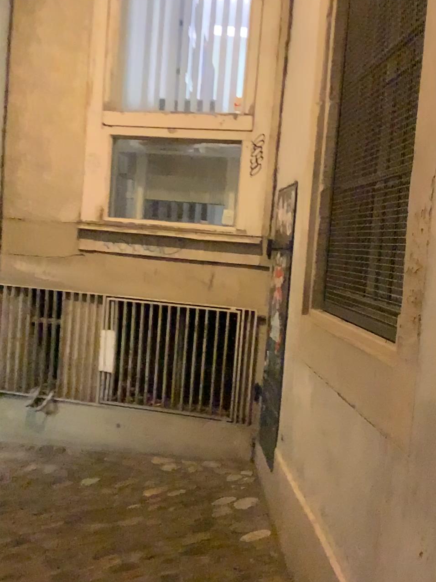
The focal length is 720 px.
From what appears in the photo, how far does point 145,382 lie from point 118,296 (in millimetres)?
488

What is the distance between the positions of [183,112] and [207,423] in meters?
1.78

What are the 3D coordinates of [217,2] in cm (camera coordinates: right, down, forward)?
(0, -164, 412)

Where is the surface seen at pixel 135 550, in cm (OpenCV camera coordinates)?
(-31, 97, 271)

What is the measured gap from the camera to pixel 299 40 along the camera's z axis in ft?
9.81

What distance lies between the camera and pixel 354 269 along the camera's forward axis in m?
2.20

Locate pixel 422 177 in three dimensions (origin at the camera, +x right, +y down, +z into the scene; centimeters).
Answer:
(40, -22, 139)

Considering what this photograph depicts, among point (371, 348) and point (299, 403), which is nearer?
point (371, 348)

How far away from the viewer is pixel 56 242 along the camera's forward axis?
4019 millimetres

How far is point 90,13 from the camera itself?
3883mm

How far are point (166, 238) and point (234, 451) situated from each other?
1.17m

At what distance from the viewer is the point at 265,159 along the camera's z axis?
139 inches

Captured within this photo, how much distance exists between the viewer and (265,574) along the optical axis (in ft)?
8.21

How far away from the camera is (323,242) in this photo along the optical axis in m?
2.50

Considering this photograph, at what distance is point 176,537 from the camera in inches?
111

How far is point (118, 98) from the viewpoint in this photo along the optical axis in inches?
158

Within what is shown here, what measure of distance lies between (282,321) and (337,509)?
4.24ft

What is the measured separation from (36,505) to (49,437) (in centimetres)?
91

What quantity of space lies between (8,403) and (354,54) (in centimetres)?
281
